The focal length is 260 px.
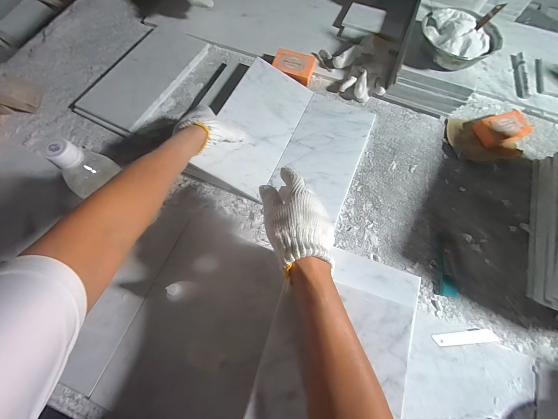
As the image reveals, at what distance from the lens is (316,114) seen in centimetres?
58.5

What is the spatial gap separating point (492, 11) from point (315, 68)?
14.61 inches

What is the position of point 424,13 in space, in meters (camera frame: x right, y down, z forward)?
(0.309, -0.416, 0.550)

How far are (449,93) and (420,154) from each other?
0.136m

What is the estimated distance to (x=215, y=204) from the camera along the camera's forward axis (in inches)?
19.53

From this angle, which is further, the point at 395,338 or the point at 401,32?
the point at 401,32

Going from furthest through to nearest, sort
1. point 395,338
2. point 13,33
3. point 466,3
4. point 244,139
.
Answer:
point 13,33 → point 466,3 → point 244,139 → point 395,338

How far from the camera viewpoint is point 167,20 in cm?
69.2

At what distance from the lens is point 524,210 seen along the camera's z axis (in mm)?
524

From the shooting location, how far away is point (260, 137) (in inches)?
20.86

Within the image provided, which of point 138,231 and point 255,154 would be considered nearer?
point 138,231

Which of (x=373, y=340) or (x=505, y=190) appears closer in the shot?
(x=373, y=340)

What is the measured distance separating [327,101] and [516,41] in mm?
587

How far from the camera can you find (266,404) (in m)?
0.259

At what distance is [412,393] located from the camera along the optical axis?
0.389 metres

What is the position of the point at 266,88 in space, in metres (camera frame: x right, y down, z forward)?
(-0.028, -0.268, 0.568)

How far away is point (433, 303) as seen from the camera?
0.441 metres

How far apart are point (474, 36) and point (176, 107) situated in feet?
2.097

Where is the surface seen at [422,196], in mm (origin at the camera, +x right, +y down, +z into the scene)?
(289, -27, 522)

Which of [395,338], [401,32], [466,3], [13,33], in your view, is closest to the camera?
[395,338]

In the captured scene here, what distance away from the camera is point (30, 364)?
6.23 inches

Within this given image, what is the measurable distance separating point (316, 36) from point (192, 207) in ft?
1.878

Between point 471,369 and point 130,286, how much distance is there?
55.8 centimetres
